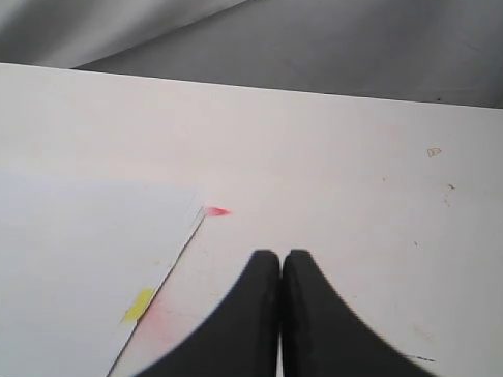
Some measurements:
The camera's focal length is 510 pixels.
Operator: The paper located at column 48, row 265 — depth?
A. 16.3 cm
B. 39.3 cm
C. 61.0 cm
D. 25.4 cm
Robot: B.
Operator: How far left or right of the fingertips is the paper located at column 48, row 265?
A. left 17.1 cm
B. right 17.1 cm
Robot: A.
